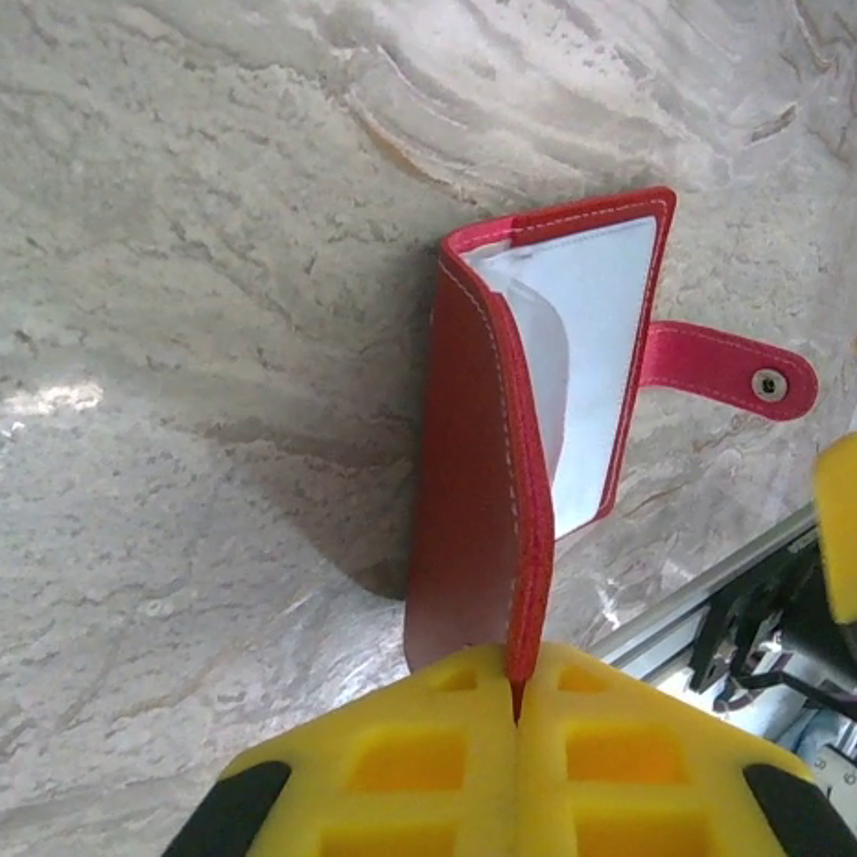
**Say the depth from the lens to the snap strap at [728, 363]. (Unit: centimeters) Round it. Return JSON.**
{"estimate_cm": 20}

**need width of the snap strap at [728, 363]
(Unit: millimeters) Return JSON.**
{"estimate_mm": 20}

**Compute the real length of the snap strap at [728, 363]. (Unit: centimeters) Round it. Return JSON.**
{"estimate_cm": 5}

